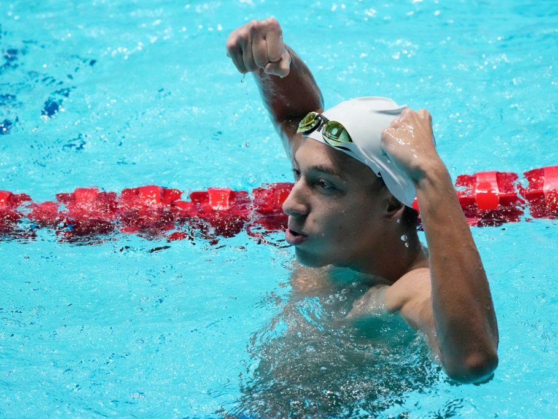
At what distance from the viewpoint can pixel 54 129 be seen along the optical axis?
453 inches

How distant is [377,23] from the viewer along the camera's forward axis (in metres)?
14.4

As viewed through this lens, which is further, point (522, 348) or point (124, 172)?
point (124, 172)

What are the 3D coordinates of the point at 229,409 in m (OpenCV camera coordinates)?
(-0.20, 0.82, 5.70)

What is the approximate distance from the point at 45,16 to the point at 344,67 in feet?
12.5

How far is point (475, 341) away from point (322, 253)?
118 cm

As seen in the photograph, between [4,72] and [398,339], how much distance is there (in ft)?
27.8

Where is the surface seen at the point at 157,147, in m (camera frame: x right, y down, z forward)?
(-0.97, -0.49, 11.05)

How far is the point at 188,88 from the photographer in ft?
41.4

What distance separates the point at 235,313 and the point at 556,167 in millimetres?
2625

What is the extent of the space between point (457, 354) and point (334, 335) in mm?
1739

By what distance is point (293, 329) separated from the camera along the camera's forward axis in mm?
6027

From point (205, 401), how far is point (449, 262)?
2466 mm

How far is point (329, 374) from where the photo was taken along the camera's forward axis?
5597 mm

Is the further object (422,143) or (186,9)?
(186,9)

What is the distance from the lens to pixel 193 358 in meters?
6.90

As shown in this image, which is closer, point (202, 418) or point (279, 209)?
point (202, 418)

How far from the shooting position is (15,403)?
6.25 metres

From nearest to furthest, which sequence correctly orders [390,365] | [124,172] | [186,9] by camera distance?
[390,365]
[124,172]
[186,9]

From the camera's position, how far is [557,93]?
1177cm

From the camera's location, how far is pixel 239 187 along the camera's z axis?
397 inches

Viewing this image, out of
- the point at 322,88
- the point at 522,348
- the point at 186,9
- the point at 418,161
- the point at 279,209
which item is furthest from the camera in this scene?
the point at 186,9

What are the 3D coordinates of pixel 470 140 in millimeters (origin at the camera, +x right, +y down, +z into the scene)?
(1501, -536, 10854)
